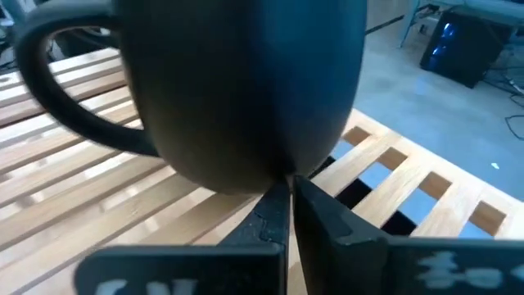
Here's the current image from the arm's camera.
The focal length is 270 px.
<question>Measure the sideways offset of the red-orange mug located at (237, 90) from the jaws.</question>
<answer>Measured sideways from the fingers, the position of the red-orange mug located at (237, 90) is 18 millimetres to the left.</answer>
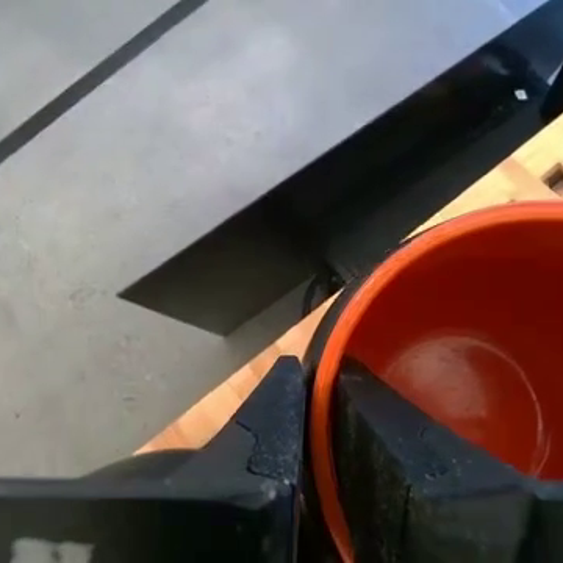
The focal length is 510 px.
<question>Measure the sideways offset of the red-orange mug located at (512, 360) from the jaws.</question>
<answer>Measured sideways from the fingers, the position of the red-orange mug located at (512, 360) is 62 millimetres to the right.</answer>
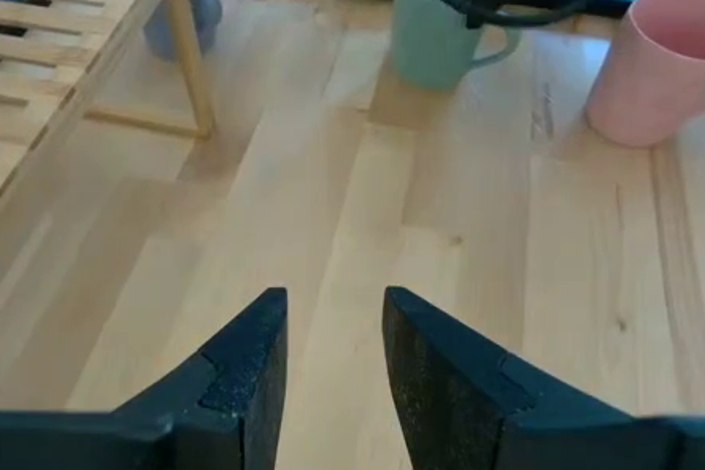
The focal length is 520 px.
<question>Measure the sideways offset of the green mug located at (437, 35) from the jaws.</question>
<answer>Measured sideways from the fingers, the position of the green mug located at (437, 35) is 115 millimetres to the right.</answer>
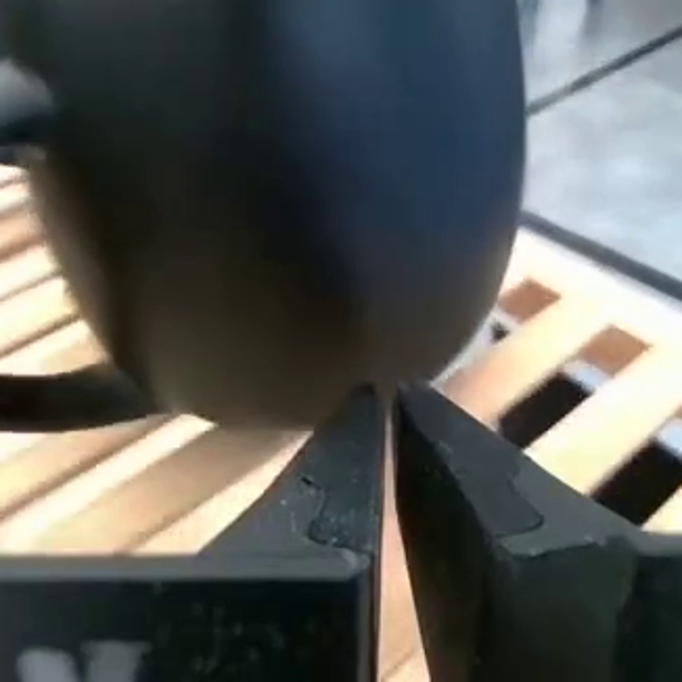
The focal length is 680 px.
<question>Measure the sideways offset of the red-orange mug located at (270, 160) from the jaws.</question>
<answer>Measured sideways from the fingers, the position of the red-orange mug located at (270, 160) is 17 millimetres to the left.</answer>
